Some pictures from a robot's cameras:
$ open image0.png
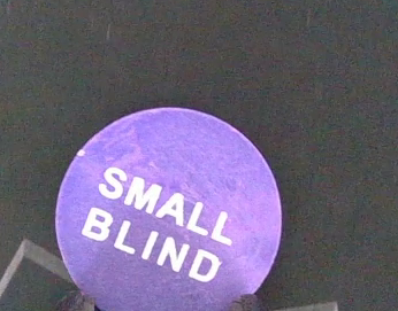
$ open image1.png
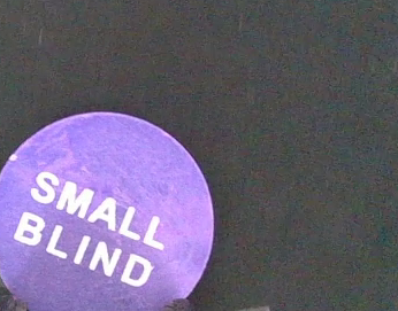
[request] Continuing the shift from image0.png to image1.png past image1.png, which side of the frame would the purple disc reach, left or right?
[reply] left
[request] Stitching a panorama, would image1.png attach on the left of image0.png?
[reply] no
